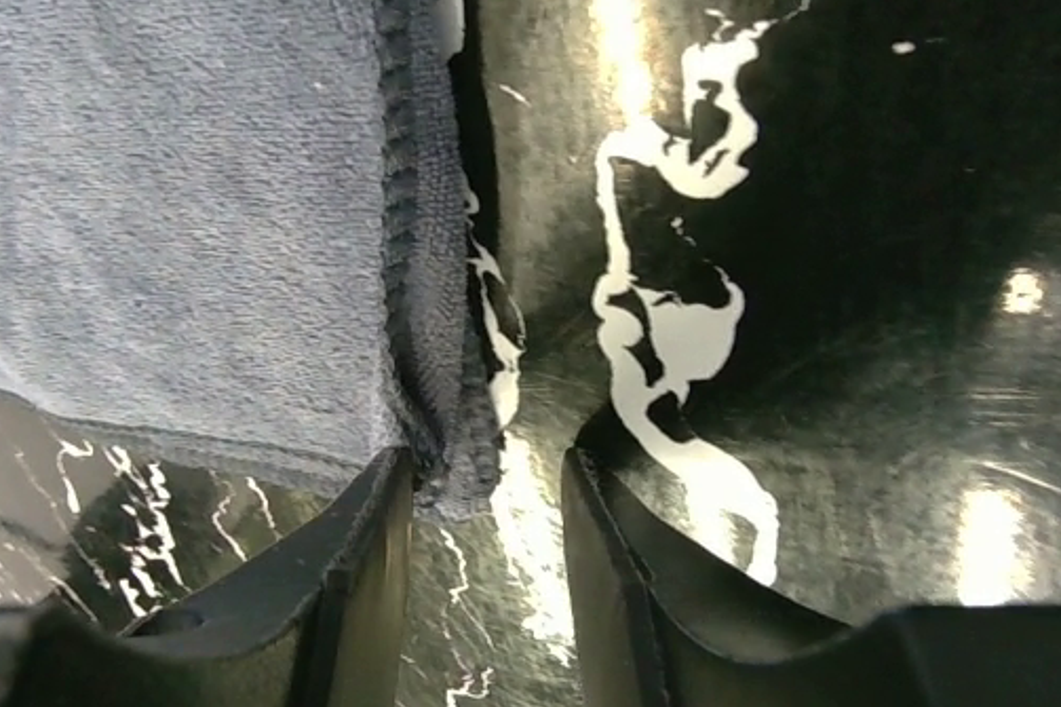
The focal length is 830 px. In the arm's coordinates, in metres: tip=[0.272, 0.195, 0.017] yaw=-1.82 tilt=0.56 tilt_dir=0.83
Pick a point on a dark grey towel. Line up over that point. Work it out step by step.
Dark grey towel: at (138, 188)
Spot straight below the gripper: (504, 446)
Offset right in the image ≈ -0.078 m
Offset up in the image ≈ 0.038 m
Image right, in the arm's axes = (cos(yaw), sin(yaw)) = (cos(-1.82), sin(-1.82)) = (-0.247, -0.969)
Image up, in the arm's axes = (-sin(yaw), cos(yaw)) = (0.969, -0.247)
Move = offset right × image right + offset up × image up = -0.078 × (-0.247, -0.969) + 0.038 × (0.969, -0.247) = (0.056, 0.066) m
Target = tip + move = (0.272, 0.195) + (0.056, 0.066) = (0.328, 0.261) m
Distance to move = √(0.056² + 0.066²) = 0.087 m
Lined up already (within 0.02 m)? 0.087 ≥ 0.02, so no
